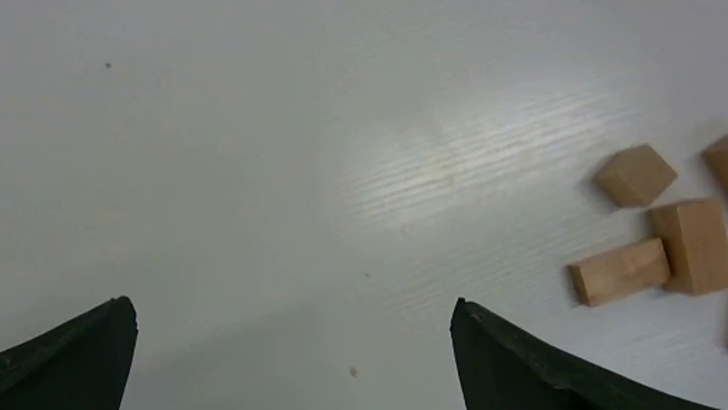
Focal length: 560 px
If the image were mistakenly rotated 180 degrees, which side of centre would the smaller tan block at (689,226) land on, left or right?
Left
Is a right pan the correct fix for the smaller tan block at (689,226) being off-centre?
Yes
